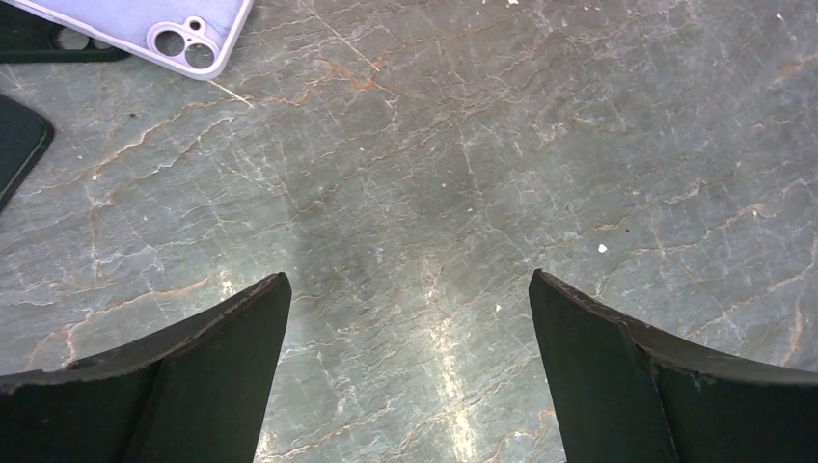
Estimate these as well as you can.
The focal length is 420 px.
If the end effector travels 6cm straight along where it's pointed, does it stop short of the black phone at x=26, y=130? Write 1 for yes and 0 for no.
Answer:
1
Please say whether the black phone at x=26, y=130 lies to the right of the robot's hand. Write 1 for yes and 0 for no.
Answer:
0
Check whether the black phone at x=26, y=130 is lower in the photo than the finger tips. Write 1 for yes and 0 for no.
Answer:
0
